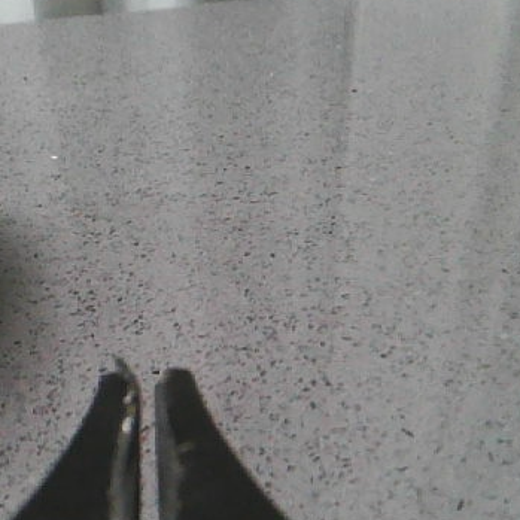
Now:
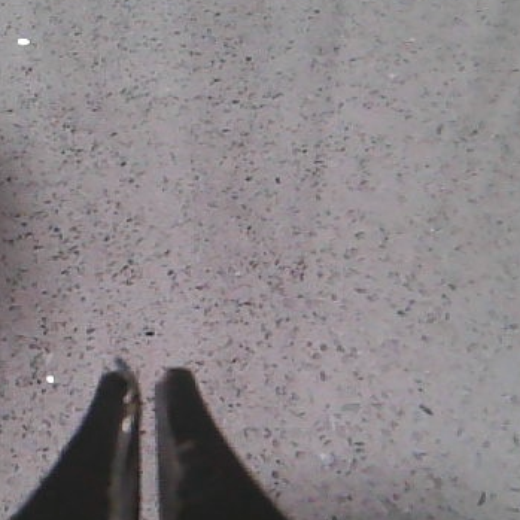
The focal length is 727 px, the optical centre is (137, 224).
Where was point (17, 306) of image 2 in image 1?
[37, 351]
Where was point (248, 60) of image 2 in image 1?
[247, 168]
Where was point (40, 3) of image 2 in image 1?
[70, 130]
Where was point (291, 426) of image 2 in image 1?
[283, 446]
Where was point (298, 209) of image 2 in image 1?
[291, 276]
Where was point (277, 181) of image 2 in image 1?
[272, 255]
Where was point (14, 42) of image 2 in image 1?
[46, 157]
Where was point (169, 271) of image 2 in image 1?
[174, 324]
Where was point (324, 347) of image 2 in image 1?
[313, 383]
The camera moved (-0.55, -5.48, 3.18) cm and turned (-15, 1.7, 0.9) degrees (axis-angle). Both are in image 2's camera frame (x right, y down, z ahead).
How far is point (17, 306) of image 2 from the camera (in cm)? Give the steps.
Same point in image 1: (37, 351)
Lens distortion: small
Corrected for the turn = (37, 351) rotated by (15, -1.7, -0.9) degrees = (17, 161)
Parallax in y = 161 - 306 = -145 px
Pixels from centre = 161 - 224 = -63 px
Depth = (focal length * move down - pixels from centre * move ahead) / parallax = (727 * (-5.48) - (-63) * 3.18) / (-145) = (-3983.96 - (-200.34)) / (-145) = -3783.62 / (-145) = 26.1 cm
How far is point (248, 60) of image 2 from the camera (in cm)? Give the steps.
Same point in image 1: (247, 168)
Lens distortion: small
Corrected for the turn = (247, 168) rotated by (15, -1.7, -0.9) degrees = (228, -33)
Parallax in y = -33 - 60 = -93 px
Pixels from centre = -33 - 224 = -257 px
Depth = (focal length * move down - pixels from centre * move ahead) / parallax = (727 * (-5.48) - (-257) * 3.18) / (-93) = (-3983.96 - (-817.26)) / (-93) = -3166.7 / (-93) = 34.1 cm
